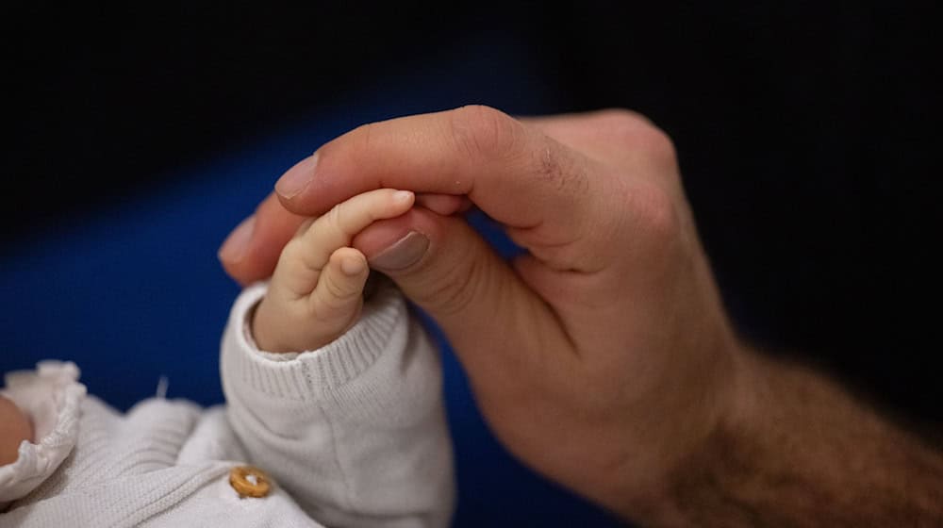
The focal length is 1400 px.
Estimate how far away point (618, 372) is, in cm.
40.9
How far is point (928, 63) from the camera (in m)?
0.500
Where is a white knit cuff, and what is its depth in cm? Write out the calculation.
Position in the image: (312, 362)
Edges: (223, 364), (405, 332)
Size in the image = √((405 - 223)² + (364 - 332)²) = 185 px
Actual size ≈ 5.0 cm
Distance from the camera = focal length · actual size / size in the image = 1400 · 5.0 / 185 = 37.8 cm
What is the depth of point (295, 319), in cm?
36.7
